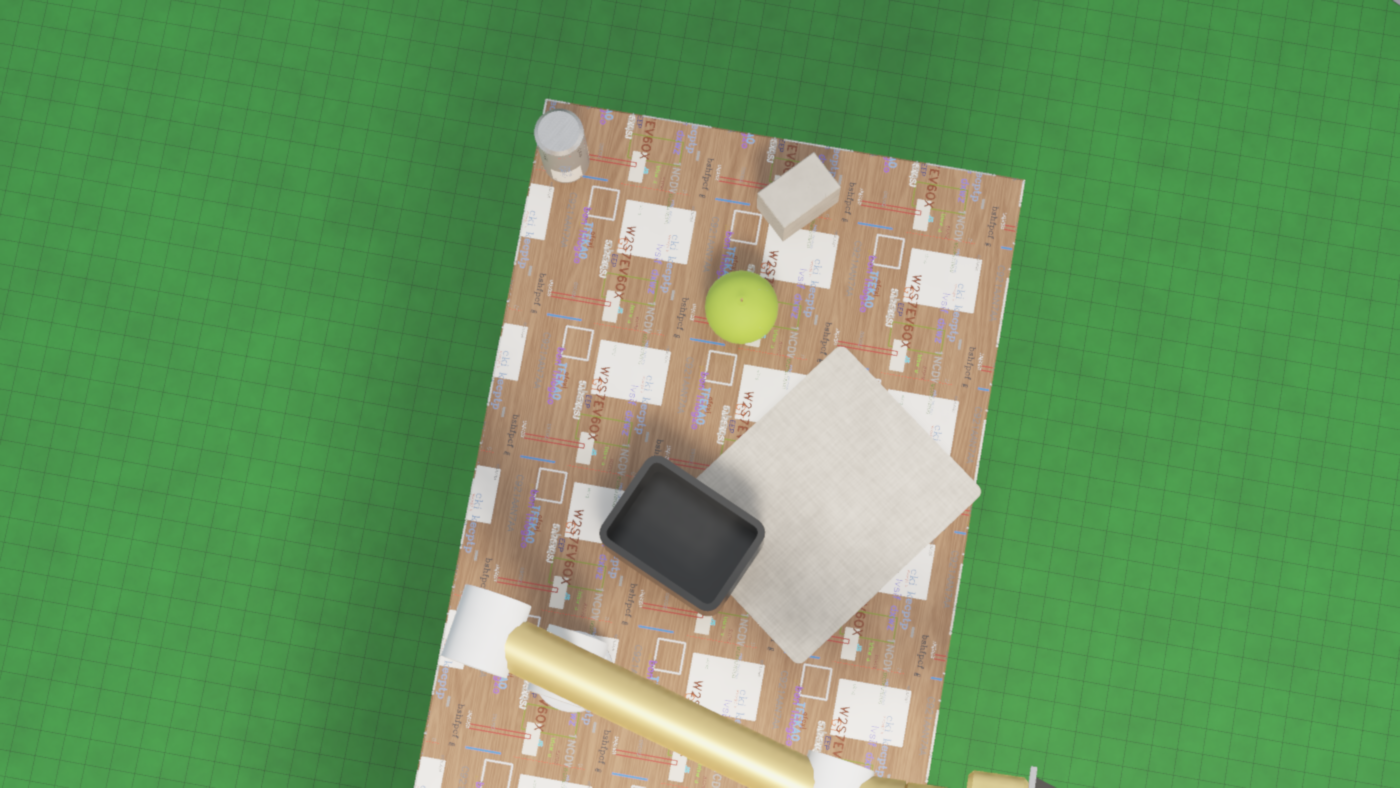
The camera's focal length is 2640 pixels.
Please verify whether the lens is less than 20 feet from the block at (798, 197). Format: JSON -> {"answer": true}
between the bin at (682, 535) and the surface at (1158, 449) which is further from camera
Format: JSON -> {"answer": "surface at (1158, 449)"}
Find the distance between the block at (798, 197) and the can at (562, 145). (in feet) Format: JSON -> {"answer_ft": 0.9}
Q: distance between the bin at (682, 535) and the surface at (203, 201)? (in feet) Format: JSON -> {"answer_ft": 3.7}
At what distance from the camera does the surface at (203, 201) appear? (in feet) Format: JSON -> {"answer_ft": 12.2}
How far is the can at (562, 145) from me, looking through this camera? (in feet) Format: JSON -> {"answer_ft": 9.3}
Is the surface at (1240, 274) nearer than 20 feet to the camera or not? Format: JSON -> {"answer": true}
